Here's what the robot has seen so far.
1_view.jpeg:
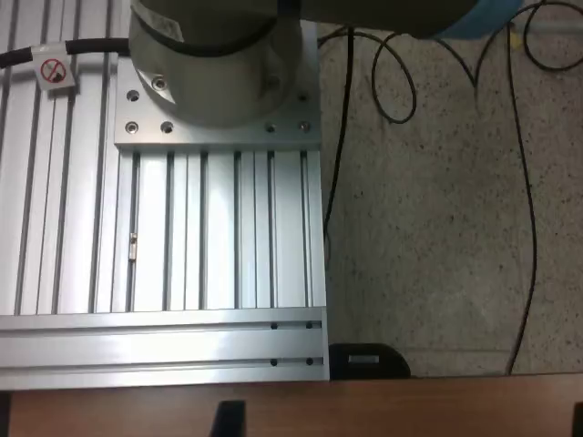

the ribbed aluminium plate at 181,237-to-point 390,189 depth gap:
0.81 m
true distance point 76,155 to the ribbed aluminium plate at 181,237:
0.12 m
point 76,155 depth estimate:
0.50 m
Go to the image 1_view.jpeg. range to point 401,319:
1.21 m
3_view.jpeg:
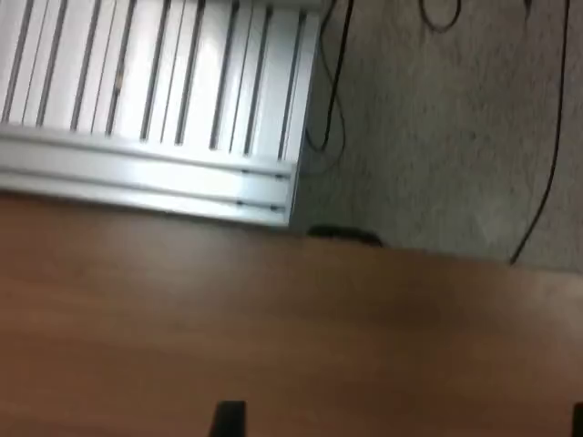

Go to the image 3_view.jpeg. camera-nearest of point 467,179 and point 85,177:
Point 85,177
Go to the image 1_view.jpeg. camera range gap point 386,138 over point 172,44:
0.92 m
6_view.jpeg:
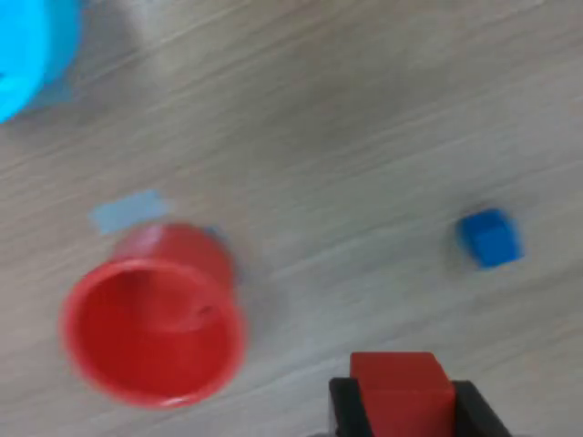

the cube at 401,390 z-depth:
0.15 m
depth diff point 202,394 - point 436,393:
0.16 m
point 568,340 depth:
0.39 m
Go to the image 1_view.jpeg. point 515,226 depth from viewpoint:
1.27 m
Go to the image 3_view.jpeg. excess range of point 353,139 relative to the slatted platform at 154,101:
0.76 m
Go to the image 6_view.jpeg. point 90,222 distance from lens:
0.35 m
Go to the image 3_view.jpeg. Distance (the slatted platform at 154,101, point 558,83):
1.08 m
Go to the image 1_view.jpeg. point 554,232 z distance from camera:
1.27 m
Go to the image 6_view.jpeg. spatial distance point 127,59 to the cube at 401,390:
0.24 m
